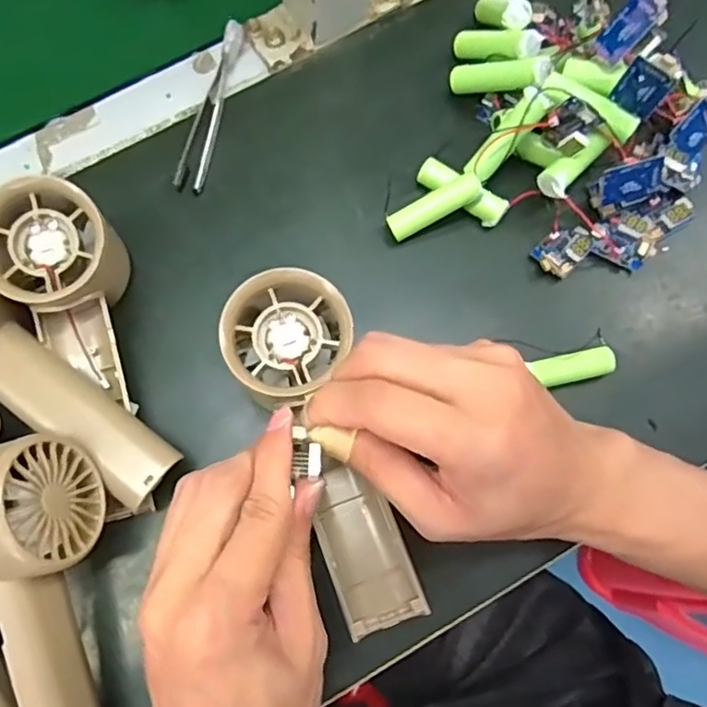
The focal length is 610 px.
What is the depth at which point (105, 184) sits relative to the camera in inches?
13.26

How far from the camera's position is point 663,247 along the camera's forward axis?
1.092ft

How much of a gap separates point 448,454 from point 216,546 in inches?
3.33

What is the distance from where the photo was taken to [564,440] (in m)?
0.23

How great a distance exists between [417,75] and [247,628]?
306 millimetres

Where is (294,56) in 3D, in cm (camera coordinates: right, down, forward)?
(-3.5, -17.1, 36.0)

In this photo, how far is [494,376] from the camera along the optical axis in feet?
0.69

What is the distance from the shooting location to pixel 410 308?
33.6 centimetres

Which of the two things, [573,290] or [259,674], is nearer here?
[259,674]

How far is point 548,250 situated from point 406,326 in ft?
0.27

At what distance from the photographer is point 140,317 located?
0.31 meters

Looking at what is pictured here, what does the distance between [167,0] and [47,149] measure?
0.482ft

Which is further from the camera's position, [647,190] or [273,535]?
[647,190]

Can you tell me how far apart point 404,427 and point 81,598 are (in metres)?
0.18

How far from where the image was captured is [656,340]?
33.3 cm

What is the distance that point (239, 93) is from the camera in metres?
0.36

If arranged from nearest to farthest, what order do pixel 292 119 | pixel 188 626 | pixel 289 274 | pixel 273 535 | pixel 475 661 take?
pixel 188 626
pixel 273 535
pixel 289 274
pixel 292 119
pixel 475 661

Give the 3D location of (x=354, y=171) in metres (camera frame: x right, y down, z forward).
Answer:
(0.000, -0.099, 0.339)

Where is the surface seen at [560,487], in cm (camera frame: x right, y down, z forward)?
(7.7, 5.0, 22.9)

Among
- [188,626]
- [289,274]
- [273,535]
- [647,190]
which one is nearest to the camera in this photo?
[188,626]

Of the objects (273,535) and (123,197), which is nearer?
(273,535)

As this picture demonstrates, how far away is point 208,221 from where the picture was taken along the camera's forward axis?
0.33 meters

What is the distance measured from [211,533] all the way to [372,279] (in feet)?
0.57
